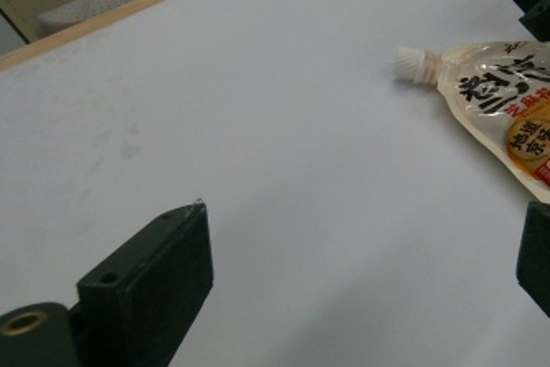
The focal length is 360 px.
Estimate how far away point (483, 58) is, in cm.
22.1
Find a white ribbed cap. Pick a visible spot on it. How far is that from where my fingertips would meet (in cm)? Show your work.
Where the fingertips would meet: pixel (356, 222), depth ~ 11.4 cm
White ribbed cap: pixel (408, 68), depth ~ 21.8 cm
Ahead = object depth - fingertip depth = 21.8 - 11.4 = 10.4 cm
Right of the fingertips ~ 4.1 cm
Down from the fingertips ~ -8.7 cm
Distance = sqrt(ahead**2 + right**2 + down**2) = sqrt(10.4**2 + 4.1**2 + (-8.7)**2) = 14.2 cm
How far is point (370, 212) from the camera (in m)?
0.176
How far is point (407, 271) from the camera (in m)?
0.156
